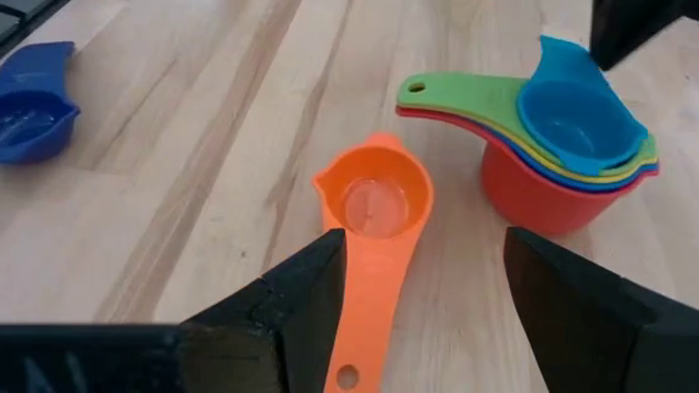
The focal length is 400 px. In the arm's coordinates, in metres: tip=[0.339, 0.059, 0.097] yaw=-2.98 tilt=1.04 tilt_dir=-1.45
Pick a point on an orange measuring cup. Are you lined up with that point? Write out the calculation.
Orange measuring cup: at (375, 186)
Going straight down, the gripper lands at: (393, 350)
Offset right in the picture ≈ -0.012 m
Offset up in the picture ≈ 0.088 m
Picture right, in the arm's axes = (cos(yaw), sin(yaw)) = (cos(-2.98), sin(-2.98)) = (-0.987, -0.161)
Picture up, in the arm's axes = (-sin(yaw), cos(yaw)) = (0.161, -0.987)
Move = offset right × picture right + offset up × picture up = -0.012 × (-0.987, -0.161) + 0.088 × (0.161, -0.987) = (0.026, -0.085) m
Goal = tip + move = (0.339, 0.059) + (0.026, -0.085) = (0.365, -0.026) m
Length of the move = √(0.026² + (-0.085)²) = 0.089 m
Lined up (within 0.02 m)? 0.089 ≥ 0.02, so no
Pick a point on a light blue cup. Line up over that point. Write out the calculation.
Light blue cup: at (577, 118)
Going straight down, the gripper lands at: (393, 350)
Offset right in the picture ≈ 0.108 m
Offset up in the picture ≈ 0.120 m
Picture right, in the arm's axes = (cos(yaw), sin(yaw)) = (cos(-2.98), sin(-2.98)) = (-0.987, -0.161)
Picture up, in the arm's axes = (-sin(yaw), cos(yaw)) = (0.161, -0.987)
Move = offset right × picture right + offset up × picture up = 0.108 × (-0.987, -0.161) + 0.120 × (0.161, -0.987) = (-0.087, -0.136) m
Goal = tip + move = (0.339, 0.059) + (-0.087, -0.136) = (0.252, -0.077) m
Length of the move = √((-0.087)² + (-0.136)²) = 0.161 m
Already lined up (within 0.02 m)? 0.161 ≥ 0.02, so no
